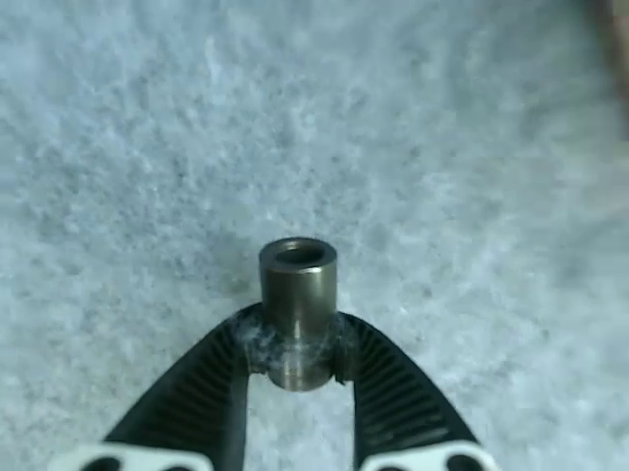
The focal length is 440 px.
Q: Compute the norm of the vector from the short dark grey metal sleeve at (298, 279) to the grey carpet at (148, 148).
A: Roughly 57 mm.
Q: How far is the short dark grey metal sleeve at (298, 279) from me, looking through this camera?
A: Roughly 93 mm.
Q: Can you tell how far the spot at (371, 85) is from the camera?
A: Roughly 109 mm.
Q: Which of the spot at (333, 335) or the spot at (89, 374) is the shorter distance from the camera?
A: The spot at (333, 335).
